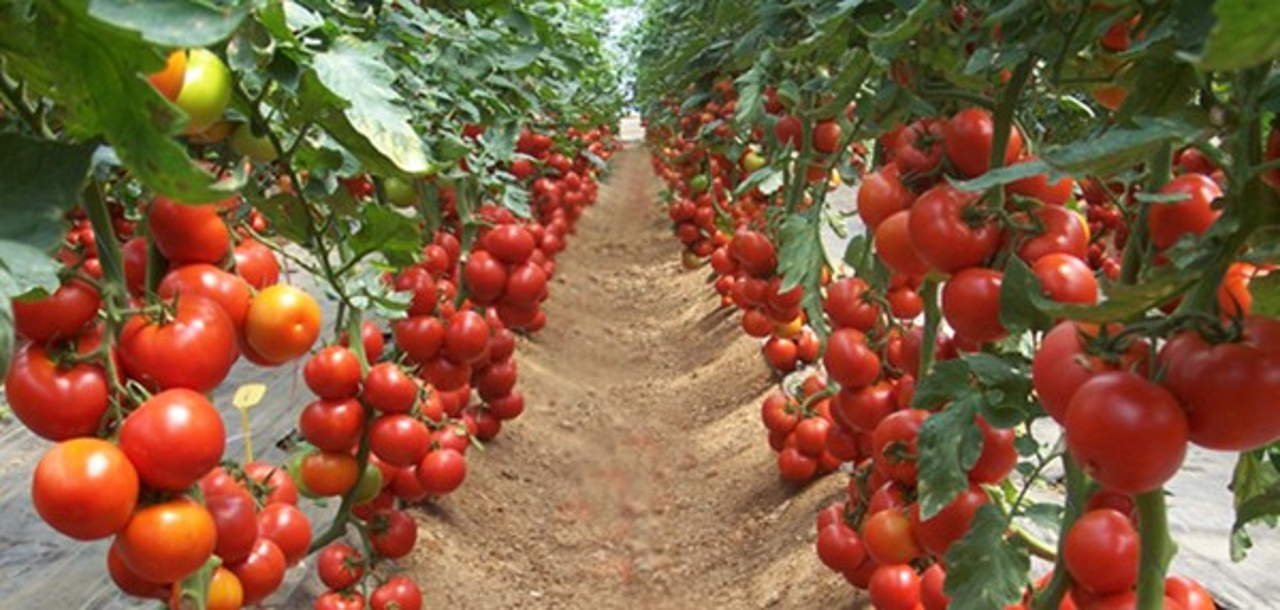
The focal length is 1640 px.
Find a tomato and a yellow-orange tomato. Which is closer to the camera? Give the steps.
Tomato: at (1121, 427), depth ≈ 99.1 cm
Yellow-orange tomato: at (282, 323), depth ≈ 128.0 cm
Depths: 99.1 < 128.0
Answer: tomato
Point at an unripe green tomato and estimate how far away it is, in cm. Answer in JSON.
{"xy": [203, 90], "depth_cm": 105.3}
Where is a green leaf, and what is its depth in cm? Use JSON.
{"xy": [1118, 148], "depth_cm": 95.1}
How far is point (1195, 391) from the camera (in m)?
0.996
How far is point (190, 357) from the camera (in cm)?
115.2
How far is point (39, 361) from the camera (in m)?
1.131
